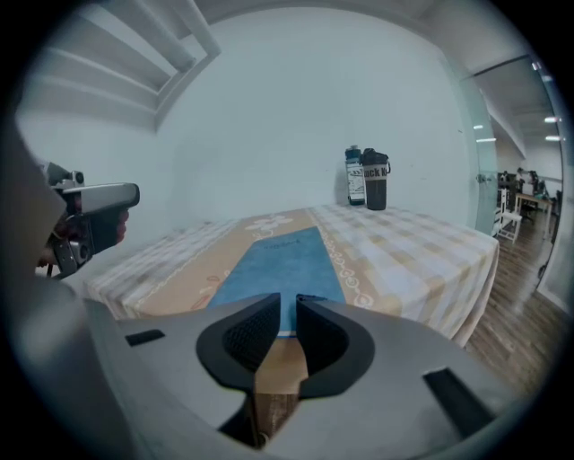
Looking at the notebook at column 277, row 256 and the point at column 250, row 252, the one further back is the point at column 250, row 252.
The straight-line distance between the point at column 250, row 252 and the notebook at column 277, row 256 is 7.6 centimetres.
The point at column 270, row 171 sits 64.0 centimetres from the camera.
In camera coordinates, the point at column 218, row 263 has a depth of 24.3 centimetres.
The point at column 358, row 150 appears at a camera distance of 49.1 centimetres.
From the look of it, the point at column 273, row 184 is 65.7 centimetres from the camera.
